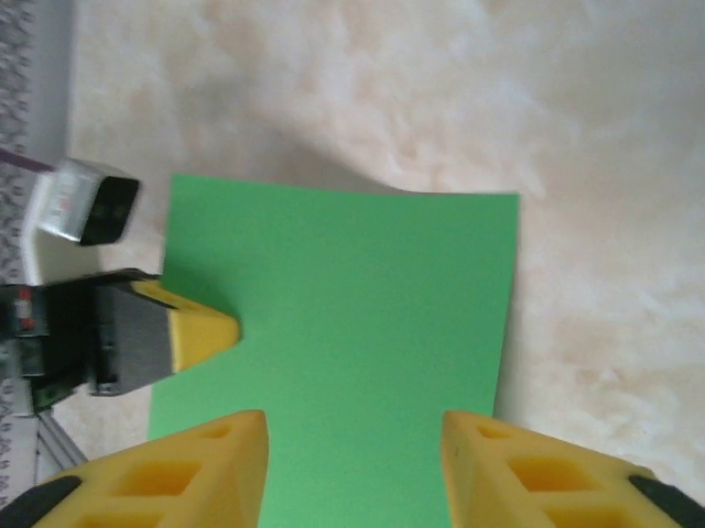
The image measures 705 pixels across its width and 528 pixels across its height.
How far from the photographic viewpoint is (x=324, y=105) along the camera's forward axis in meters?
0.273

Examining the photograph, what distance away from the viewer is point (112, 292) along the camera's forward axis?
0.748 feet

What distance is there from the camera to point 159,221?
41.6cm

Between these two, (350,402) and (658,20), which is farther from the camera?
(350,402)

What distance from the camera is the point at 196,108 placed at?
0.373m

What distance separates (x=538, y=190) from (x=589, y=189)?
0.068ft

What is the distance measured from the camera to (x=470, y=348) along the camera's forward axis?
8.02 inches

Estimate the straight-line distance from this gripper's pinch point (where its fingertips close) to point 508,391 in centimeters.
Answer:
12.8

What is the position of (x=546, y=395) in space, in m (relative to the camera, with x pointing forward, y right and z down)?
(0.187, 0.084, 0.055)

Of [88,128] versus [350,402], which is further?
[88,128]

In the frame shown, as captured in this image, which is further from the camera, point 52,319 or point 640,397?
point 52,319

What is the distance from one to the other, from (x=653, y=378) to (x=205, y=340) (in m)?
0.206

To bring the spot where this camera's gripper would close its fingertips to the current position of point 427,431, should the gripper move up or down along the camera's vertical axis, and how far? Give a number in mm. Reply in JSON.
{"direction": "down", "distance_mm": 44}

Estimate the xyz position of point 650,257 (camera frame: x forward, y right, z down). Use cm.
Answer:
(16.3, 11.3, -0.4)

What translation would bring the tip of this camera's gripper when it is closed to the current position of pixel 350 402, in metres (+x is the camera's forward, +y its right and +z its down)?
(0.136, -0.002, 0.035)

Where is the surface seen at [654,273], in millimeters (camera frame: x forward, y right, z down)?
(162, 114, 2)

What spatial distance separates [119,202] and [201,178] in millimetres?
48

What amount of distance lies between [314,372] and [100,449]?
42.5 cm

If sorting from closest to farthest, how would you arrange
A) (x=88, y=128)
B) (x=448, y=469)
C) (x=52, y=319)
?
(x=448, y=469), (x=52, y=319), (x=88, y=128)

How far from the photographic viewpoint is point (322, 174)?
0.274m

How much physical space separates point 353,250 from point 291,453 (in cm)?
11.7

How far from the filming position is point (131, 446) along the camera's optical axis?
0.456 metres

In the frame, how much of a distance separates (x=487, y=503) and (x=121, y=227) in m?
0.260

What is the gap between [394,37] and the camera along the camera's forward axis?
0.238 m

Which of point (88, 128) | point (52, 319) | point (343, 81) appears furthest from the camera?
point (88, 128)

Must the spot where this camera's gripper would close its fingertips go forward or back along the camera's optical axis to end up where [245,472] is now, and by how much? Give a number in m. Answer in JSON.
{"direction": "back", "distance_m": 0.018}

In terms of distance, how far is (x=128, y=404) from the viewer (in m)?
0.461
